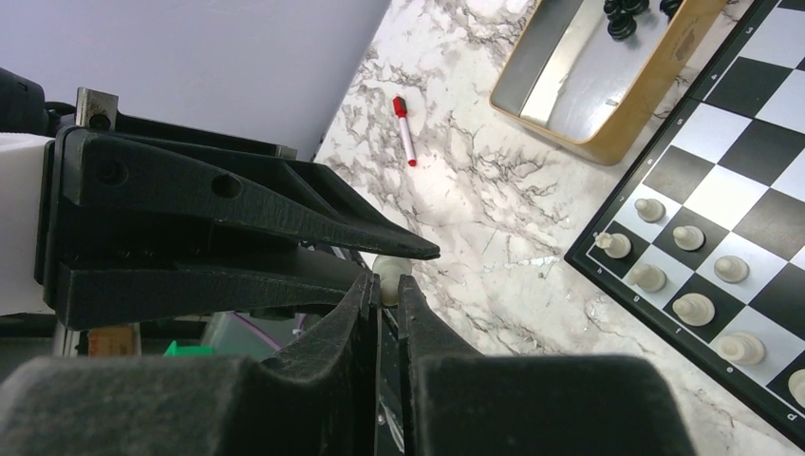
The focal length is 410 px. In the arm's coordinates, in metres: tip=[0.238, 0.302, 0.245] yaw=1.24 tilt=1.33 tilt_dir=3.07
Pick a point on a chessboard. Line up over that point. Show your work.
Chessboard: pixel (688, 247)
Where the gripper would land: (628, 329)
Gap right in the image ≈ 0.053 m
Gap up in the image ≈ 0.045 m
Image right, in the arm's axes = (cos(yaw), sin(yaw)) = (cos(1.24), sin(1.24)) = (0.325, 0.946)
Image up, in the arm's axes = (-sin(yaw), cos(yaw)) = (-0.946, 0.325)
Move = gap right × image right + gap up × image up = 0.053 × (0.325, 0.946) + 0.045 × (-0.946, 0.325) = (-0.025, 0.065) m
Goal = tip + move = (0.238, 0.302) + (-0.025, 0.065) = (0.213, 0.367) m
Length of the move = √((-0.025)² + 0.065²) = 0.070 m
Lined up before moving (within 0.02 m)? 0.070 ≥ 0.02, so no
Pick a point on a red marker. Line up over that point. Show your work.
Red marker: pixel (401, 109)
Where the gripper would land: (628, 329)
Gap right in the image ≈ -0.219 m
Gap up in the image ≈ 0.296 m
Image right, in the arm's axes = (cos(yaw), sin(yaw)) = (cos(1.24), sin(1.24)) = (0.325, 0.946)
Image up, in the arm's axes = (-sin(yaw), cos(yaw)) = (-0.946, 0.325)
Move = gap right × image right + gap up × image up = -0.219 × (0.325, 0.946) + 0.296 × (-0.946, 0.325) = (-0.351, -0.111) m
Goal = tip + move = (0.238, 0.302) + (-0.351, -0.111) = (-0.113, 0.191) m
Length of the move = √((-0.351)² + (-0.111)²) = 0.368 m
Lined up before moving (within 0.02 m)? 0.368 ≥ 0.02, so no
